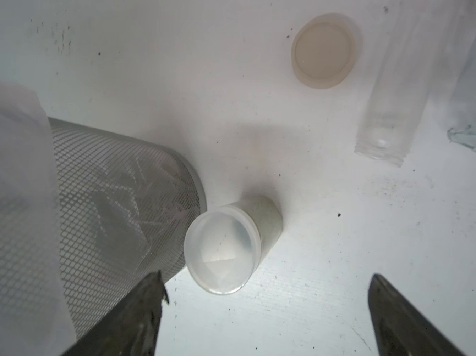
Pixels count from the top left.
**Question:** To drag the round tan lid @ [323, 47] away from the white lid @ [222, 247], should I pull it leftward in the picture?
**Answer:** No.

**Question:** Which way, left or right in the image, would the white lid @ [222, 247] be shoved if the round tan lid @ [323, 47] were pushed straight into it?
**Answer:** Left.

